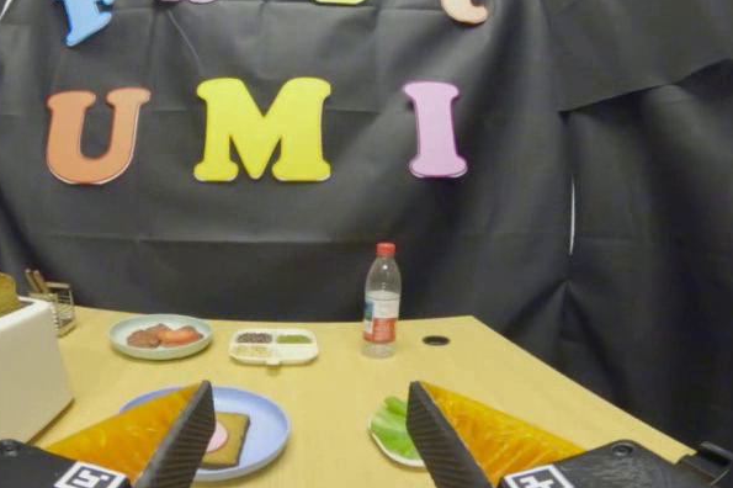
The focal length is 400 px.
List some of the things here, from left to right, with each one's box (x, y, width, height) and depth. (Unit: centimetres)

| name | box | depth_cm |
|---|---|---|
| orange letter | [46, 87, 104, 98] | 93.8 |
| blue plate | [122, 384, 168, 98] | 37.4 |
| yellow letter | [193, 78, 138, 104] | 102.1 |
| bread slice | [201, 412, 48, 56] | 38.2 |
| white condiment tray | [228, 328, 91, 38] | 65.7 |
| plastic bottle | [362, 243, 40, 114] | 65.1 |
| green lettuce | [370, 397, 50, 64] | 40.4 |

